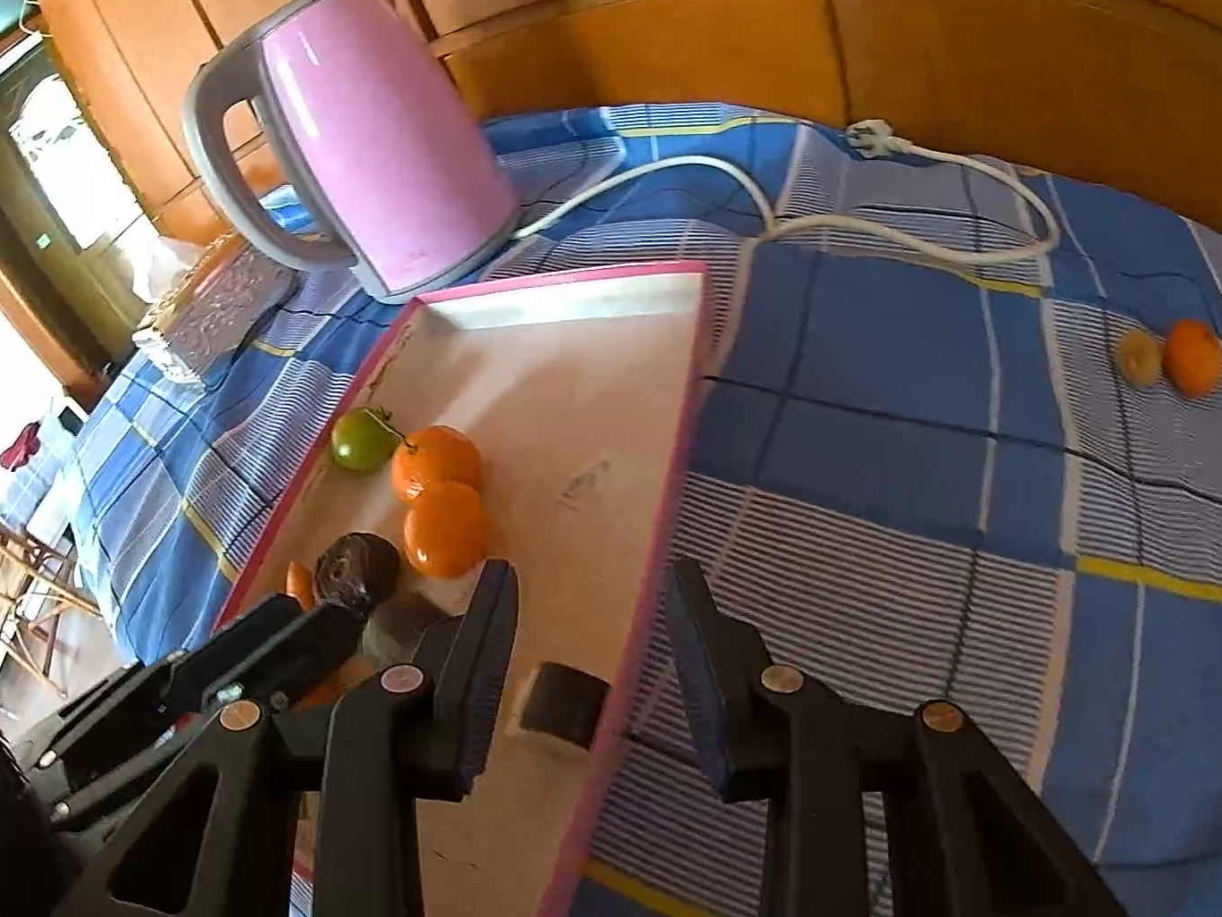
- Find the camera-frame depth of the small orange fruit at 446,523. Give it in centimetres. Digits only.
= 20
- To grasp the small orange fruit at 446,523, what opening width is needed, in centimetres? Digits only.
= 3
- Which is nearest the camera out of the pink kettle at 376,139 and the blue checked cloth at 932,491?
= blue checked cloth
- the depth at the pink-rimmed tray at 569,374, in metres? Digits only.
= 0.27
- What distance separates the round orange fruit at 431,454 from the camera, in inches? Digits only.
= 9
